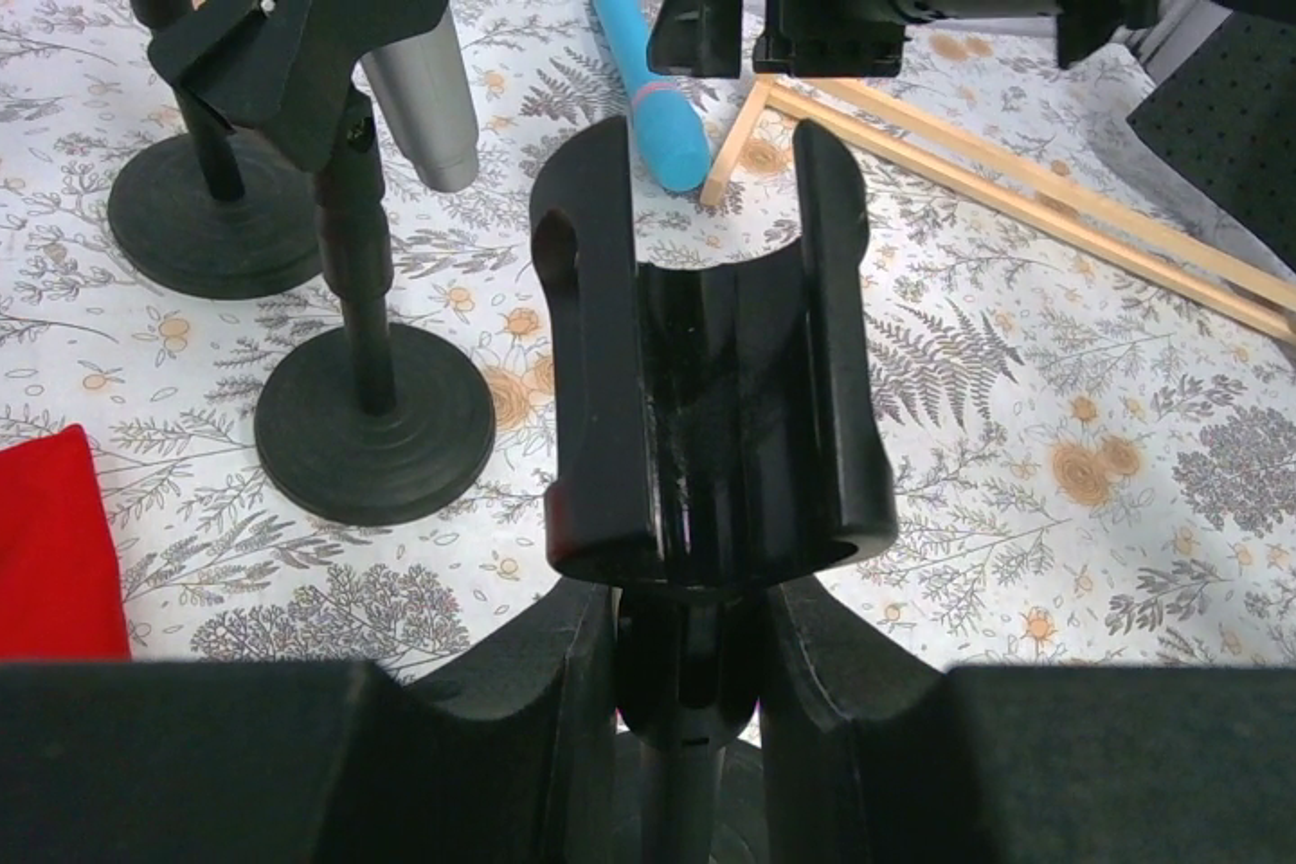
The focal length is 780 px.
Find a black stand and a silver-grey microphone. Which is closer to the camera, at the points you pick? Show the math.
Black stand: at (209, 206), depth ≈ 39.7 cm
Silver-grey microphone: at (416, 72), depth ≈ 24.4 cm
Compare the depths: 24.4 < 39.7
Answer: silver-grey microphone
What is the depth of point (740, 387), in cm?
8.9
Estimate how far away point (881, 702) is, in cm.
6.8
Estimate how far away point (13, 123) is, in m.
0.413
